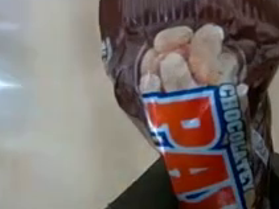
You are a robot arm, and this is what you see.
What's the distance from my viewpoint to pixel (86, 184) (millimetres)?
280mm
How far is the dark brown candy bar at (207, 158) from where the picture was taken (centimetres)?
7.7cm
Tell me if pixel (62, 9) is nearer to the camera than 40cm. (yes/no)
Yes
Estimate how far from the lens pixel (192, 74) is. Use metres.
0.074m
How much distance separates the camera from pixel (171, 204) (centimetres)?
8.0cm
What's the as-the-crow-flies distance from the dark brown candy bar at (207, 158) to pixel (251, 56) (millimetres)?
20mm
